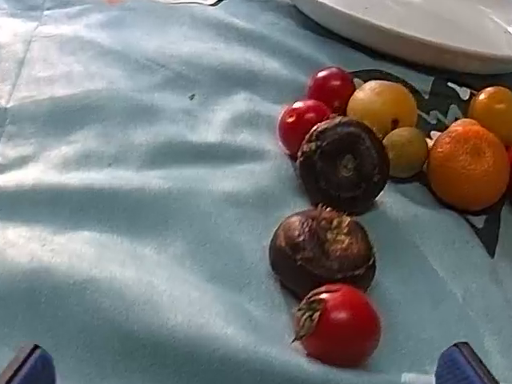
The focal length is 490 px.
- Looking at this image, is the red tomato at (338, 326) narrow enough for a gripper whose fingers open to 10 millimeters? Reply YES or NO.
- NO
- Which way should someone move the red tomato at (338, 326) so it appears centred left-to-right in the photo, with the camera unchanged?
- left
